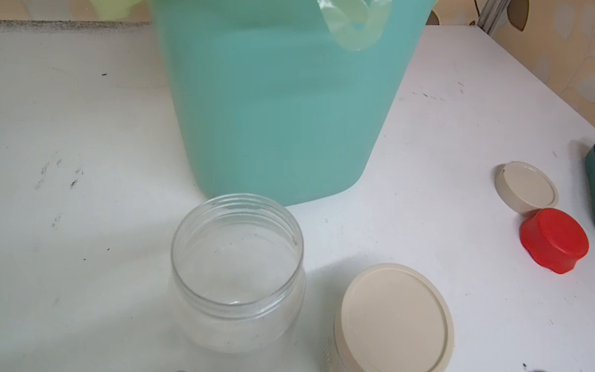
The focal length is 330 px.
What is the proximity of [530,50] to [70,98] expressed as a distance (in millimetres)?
858

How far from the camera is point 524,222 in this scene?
14.06 inches

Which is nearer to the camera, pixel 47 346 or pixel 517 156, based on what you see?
pixel 47 346

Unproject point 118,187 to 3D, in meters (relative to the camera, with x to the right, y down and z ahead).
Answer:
(-0.159, 0.003, 0.342)

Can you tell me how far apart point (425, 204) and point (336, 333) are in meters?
0.212

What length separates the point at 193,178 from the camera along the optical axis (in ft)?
1.170

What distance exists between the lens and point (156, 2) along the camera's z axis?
0.656 feet

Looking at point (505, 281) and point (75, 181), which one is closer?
point (505, 281)

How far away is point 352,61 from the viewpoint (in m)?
0.224

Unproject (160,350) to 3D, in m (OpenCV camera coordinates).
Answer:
(-0.095, 0.111, 0.255)

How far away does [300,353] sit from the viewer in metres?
0.258

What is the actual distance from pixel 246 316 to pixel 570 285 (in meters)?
0.363

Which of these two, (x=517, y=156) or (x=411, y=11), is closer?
(x=411, y=11)

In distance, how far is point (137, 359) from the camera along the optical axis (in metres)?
0.251

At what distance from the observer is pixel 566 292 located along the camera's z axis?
0.307m

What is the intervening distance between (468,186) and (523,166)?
3.70 inches

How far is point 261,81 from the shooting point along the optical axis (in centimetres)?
22.4
